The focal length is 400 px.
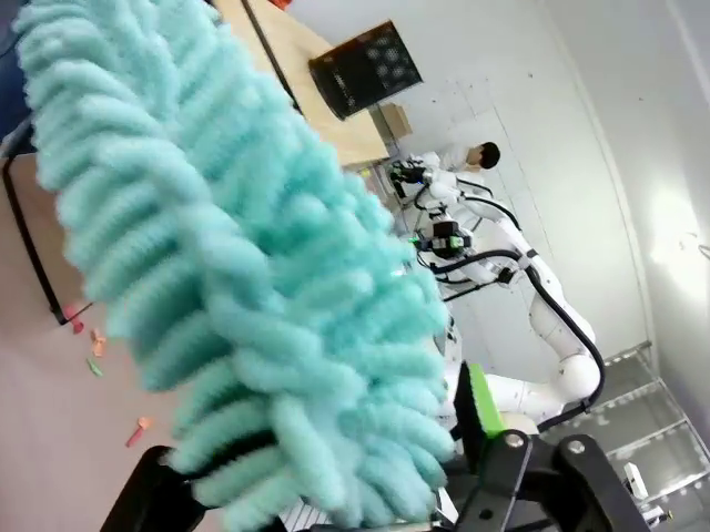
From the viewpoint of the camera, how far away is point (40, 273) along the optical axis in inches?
14.10

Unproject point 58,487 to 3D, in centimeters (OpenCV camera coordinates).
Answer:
(-30.3, 21.9, 28.4)

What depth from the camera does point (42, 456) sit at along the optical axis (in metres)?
0.284

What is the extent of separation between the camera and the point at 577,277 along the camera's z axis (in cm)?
313.9

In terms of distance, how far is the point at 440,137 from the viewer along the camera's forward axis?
10.216ft

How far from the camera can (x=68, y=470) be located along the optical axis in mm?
304

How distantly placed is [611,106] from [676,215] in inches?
36.03

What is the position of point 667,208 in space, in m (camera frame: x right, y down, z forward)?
(2.080, -0.424, 2.091)

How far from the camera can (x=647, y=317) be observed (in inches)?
118.73

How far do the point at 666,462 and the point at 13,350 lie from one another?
3.346 metres

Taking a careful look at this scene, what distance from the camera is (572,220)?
3.006 m

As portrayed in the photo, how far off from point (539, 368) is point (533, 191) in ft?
5.498

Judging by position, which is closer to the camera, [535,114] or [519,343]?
[535,114]

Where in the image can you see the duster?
[244, 277]

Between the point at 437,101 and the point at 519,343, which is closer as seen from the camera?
the point at 437,101

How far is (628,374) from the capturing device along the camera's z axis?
3.046 m

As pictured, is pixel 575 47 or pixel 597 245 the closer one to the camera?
pixel 575 47

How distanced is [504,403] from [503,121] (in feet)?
8.859
